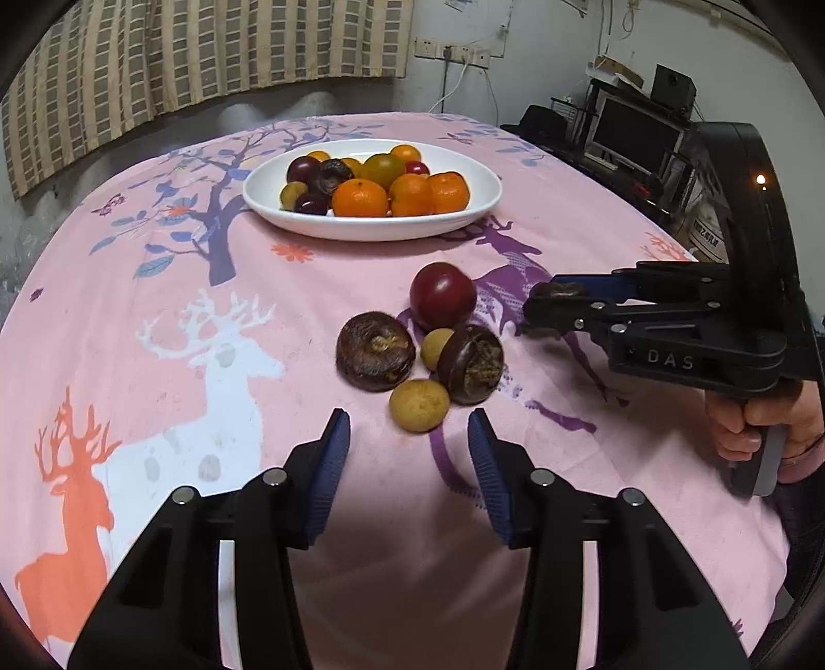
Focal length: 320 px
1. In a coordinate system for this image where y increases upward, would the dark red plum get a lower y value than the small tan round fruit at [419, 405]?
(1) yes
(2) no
(2)
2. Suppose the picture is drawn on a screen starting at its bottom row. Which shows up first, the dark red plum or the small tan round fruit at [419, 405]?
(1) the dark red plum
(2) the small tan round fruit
(2)
